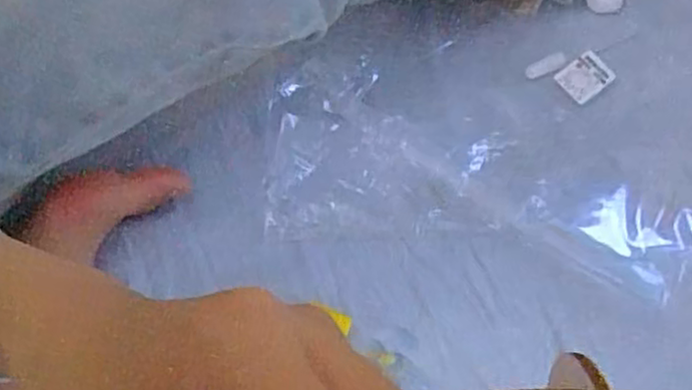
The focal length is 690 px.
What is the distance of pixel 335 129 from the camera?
0.526 meters

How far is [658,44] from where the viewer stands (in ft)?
1.885

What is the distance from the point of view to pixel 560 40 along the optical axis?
0.560 m

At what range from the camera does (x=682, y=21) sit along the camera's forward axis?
58.6 centimetres

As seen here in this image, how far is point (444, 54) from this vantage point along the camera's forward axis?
0.548 meters

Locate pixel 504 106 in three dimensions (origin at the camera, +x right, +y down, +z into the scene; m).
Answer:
(0.119, -0.067, 0.543)

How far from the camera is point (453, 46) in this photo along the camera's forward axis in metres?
0.551

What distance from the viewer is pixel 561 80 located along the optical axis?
1.782 feet

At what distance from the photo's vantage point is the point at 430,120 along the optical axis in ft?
1.771

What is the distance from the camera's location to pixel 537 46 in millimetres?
558

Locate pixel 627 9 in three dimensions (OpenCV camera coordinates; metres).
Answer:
(0.226, -0.150, 0.585)

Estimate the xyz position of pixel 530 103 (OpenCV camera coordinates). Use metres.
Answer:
(0.139, -0.069, 0.544)
